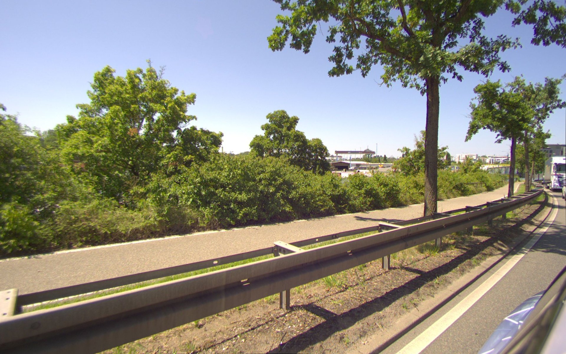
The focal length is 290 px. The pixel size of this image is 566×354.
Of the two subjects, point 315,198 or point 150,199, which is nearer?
point 150,199

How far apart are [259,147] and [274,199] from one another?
7.99 m

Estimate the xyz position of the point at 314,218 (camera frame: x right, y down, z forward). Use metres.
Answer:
(0.99, 1.19, 8.10)

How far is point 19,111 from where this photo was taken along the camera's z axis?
5730 mm

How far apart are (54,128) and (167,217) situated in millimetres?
4747

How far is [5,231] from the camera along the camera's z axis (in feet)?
14.0

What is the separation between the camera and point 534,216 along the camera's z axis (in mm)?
9831

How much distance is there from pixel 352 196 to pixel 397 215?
5.05 feet

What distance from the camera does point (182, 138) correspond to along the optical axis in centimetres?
848

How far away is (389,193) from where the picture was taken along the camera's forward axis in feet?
38.5

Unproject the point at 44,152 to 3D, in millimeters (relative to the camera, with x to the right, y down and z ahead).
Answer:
(-4315, -374, 5369)

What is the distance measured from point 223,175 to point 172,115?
2.57 m

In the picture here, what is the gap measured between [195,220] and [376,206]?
278 inches

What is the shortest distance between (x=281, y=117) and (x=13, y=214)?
13836mm

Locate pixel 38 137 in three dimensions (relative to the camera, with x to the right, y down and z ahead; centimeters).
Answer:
(-515, -75, 627)

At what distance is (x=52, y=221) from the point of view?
4.76 m

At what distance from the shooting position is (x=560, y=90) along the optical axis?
23161 millimetres

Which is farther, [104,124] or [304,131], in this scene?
[304,131]

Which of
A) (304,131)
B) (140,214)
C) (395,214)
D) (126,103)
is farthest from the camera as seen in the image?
(304,131)

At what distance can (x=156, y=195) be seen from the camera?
5.87m

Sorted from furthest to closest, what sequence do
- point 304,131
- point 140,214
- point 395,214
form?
point 304,131
point 395,214
point 140,214

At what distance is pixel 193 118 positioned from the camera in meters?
8.22

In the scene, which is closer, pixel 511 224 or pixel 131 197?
pixel 131 197
